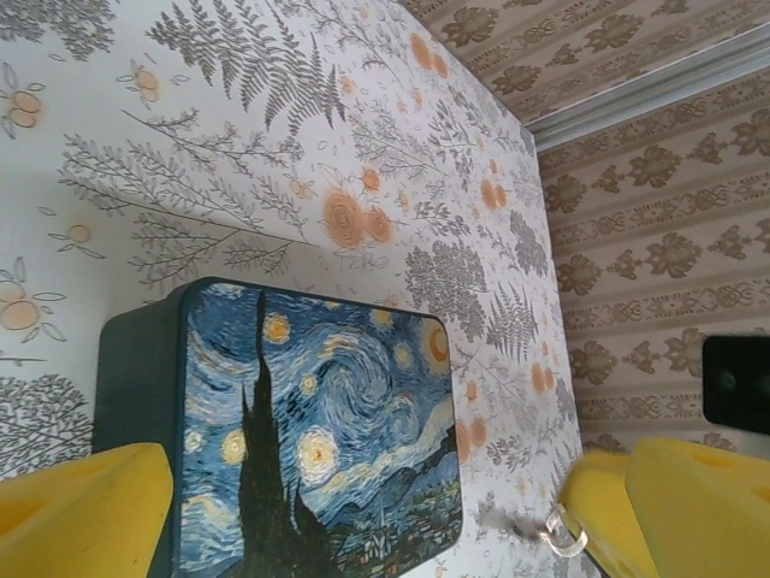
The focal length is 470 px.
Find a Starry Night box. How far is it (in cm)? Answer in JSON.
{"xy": [297, 410], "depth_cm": 18.6}
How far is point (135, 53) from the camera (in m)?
0.241
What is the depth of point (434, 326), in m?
0.279
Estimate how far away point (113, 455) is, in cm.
8.4
